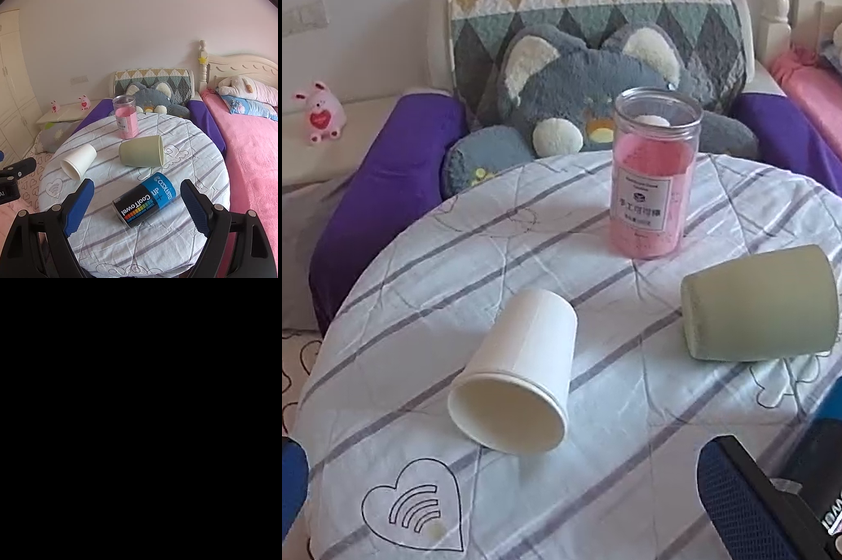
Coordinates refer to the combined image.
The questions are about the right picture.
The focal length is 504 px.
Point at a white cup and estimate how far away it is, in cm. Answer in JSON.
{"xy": [515, 372], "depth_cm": 27.2}
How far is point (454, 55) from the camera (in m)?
1.039
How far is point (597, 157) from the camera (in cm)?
53.8
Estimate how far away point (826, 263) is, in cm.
28.5
